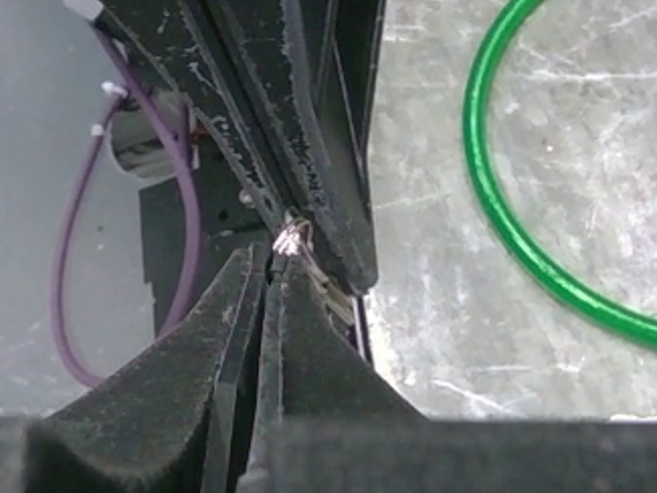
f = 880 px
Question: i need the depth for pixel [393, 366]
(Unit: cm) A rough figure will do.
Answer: 47 centimetres

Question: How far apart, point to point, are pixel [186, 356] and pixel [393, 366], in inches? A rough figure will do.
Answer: 15 inches

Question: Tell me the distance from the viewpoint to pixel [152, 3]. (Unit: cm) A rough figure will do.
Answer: 15 centimetres

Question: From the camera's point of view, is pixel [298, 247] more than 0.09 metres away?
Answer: yep

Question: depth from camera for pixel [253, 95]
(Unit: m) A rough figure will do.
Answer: 0.15 metres

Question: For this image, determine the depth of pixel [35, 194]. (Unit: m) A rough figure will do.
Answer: 0.60 metres

